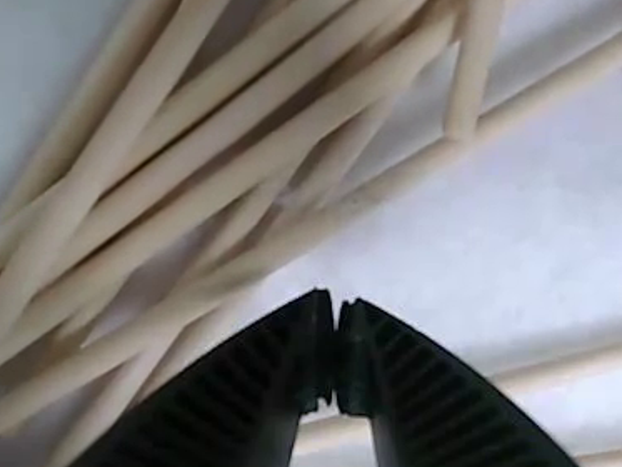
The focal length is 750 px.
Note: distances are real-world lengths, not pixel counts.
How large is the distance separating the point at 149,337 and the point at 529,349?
7.4 cm

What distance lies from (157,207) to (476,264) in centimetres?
6.1

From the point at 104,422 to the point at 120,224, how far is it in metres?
0.037

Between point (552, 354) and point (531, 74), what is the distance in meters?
0.056

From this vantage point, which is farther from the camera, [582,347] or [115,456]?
[582,347]

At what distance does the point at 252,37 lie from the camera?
127mm

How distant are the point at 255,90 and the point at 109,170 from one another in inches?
1.08

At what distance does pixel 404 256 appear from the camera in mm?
143

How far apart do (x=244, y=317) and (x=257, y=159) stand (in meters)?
0.031

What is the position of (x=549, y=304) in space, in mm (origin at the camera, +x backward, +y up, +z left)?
(-148, -14, -48)

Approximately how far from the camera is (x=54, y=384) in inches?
5.24

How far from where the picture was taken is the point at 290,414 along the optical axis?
111 millimetres

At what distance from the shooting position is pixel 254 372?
11.2 cm

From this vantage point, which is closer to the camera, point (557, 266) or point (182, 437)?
point (182, 437)

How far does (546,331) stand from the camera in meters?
0.149

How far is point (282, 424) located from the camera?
0.106m

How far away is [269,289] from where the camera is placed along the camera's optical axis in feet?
0.471

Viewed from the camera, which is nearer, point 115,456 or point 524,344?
point 115,456

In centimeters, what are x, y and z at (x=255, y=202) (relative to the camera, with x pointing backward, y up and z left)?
(-13.5, 0.5, 1.0)

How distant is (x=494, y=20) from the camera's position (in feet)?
0.407

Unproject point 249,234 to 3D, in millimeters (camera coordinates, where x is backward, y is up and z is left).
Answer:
(-137, 0, 11)
